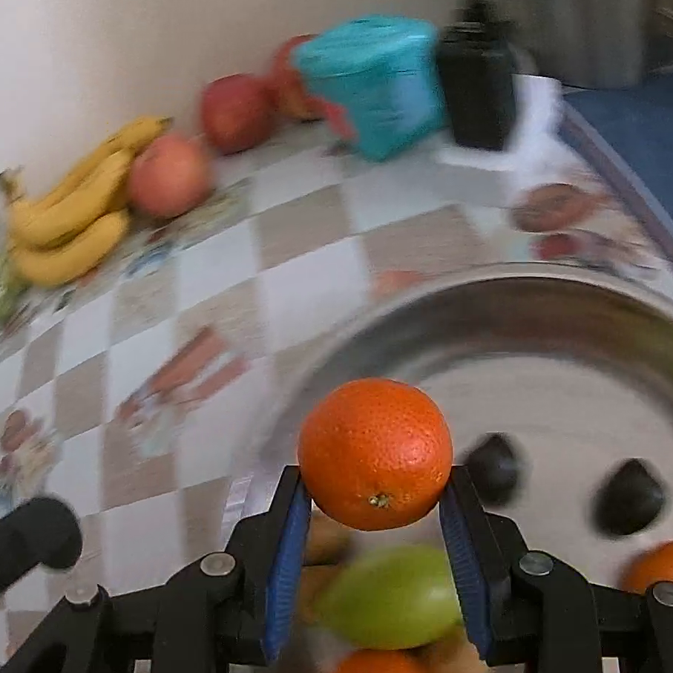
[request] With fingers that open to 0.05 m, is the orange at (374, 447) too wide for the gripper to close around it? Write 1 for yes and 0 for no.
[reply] 0
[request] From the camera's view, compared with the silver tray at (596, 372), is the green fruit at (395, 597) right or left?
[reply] left
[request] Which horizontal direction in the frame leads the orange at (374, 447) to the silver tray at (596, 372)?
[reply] right
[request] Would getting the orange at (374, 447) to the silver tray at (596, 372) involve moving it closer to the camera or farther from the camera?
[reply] farther
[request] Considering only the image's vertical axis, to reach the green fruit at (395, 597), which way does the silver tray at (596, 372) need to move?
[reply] down
